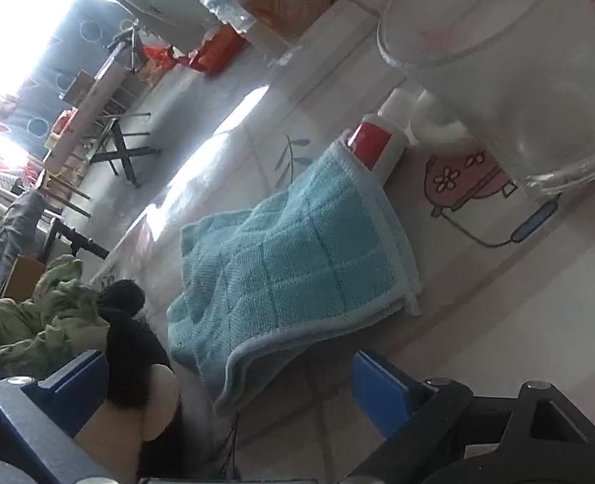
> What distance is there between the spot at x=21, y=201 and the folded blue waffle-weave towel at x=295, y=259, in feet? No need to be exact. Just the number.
5
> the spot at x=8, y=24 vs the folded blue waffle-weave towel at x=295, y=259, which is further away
spot at x=8, y=24
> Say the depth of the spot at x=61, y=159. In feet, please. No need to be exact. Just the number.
8
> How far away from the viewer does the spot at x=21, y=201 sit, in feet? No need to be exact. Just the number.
4
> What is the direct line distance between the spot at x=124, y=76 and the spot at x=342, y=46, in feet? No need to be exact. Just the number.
8
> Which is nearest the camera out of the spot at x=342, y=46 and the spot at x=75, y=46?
spot at x=342, y=46
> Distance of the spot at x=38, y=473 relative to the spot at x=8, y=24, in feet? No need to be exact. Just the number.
13
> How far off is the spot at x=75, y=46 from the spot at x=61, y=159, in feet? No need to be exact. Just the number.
5
